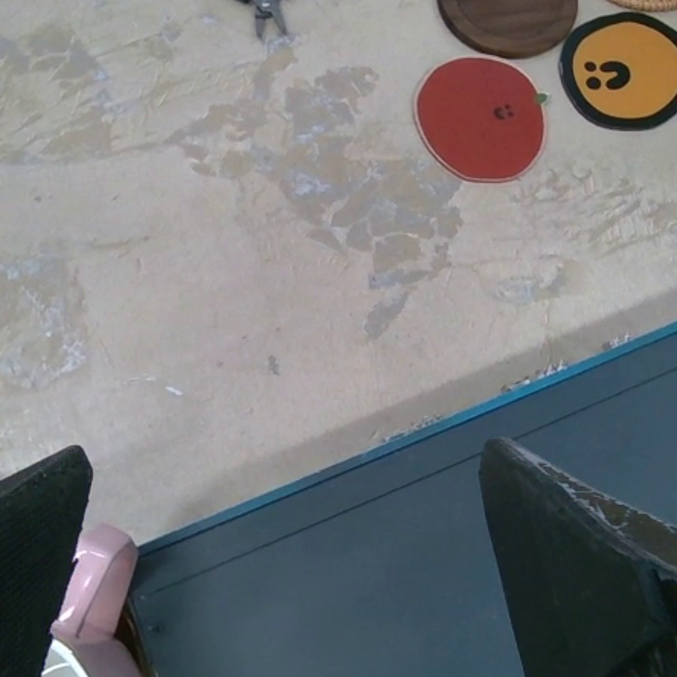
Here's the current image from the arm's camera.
To blur out the brown wood coaster @ (510, 9) for privacy, which half of the image should I blur, left or right?
=> Right
Starting from the centre of the picture, which direction leads toward the red coaster @ (478, 109), left or right?
=> Right
Left or right: which direction should I push the red coaster @ (478, 109) to widen its gap from the photo's centre line?
=> Right
